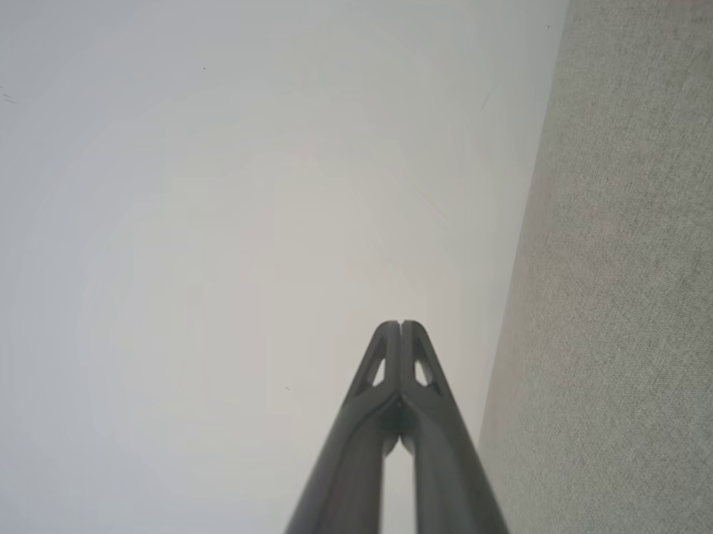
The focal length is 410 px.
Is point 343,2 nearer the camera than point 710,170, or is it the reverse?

point 710,170

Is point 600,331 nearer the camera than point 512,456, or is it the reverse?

point 600,331

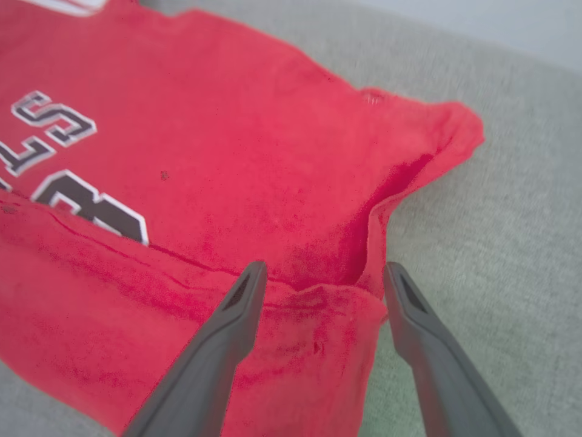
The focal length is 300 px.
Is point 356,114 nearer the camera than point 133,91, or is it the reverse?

point 356,114

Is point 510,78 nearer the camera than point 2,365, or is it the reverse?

point 2,365

